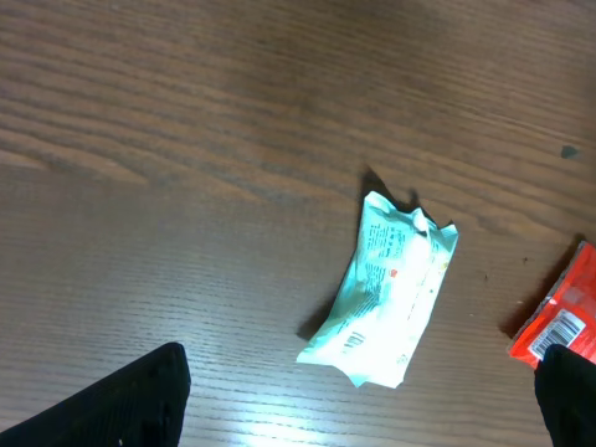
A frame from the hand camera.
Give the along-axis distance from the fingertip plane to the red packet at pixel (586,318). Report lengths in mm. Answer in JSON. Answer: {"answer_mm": 176}
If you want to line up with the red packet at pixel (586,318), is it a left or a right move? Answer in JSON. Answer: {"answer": "right"}
